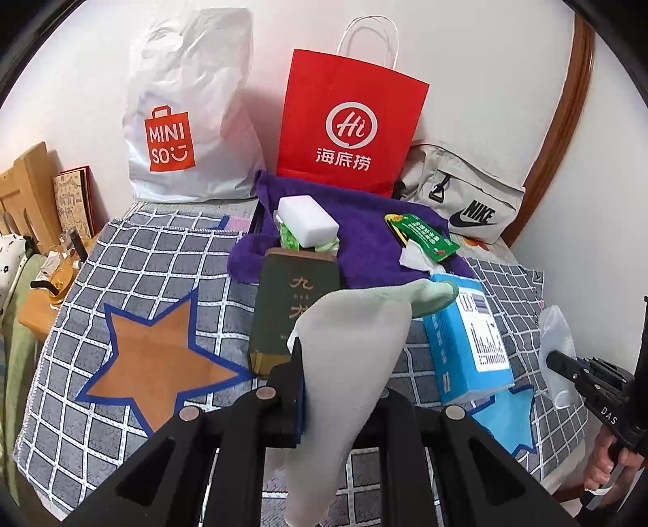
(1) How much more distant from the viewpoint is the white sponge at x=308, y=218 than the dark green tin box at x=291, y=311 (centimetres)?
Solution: 9.9
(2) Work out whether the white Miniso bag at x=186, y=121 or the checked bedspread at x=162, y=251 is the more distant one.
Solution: checked bedspread
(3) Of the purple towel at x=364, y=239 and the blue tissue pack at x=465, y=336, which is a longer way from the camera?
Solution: purple towel
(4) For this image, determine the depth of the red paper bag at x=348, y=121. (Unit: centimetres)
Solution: 34.4
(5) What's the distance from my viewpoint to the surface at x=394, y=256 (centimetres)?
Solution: 36.9
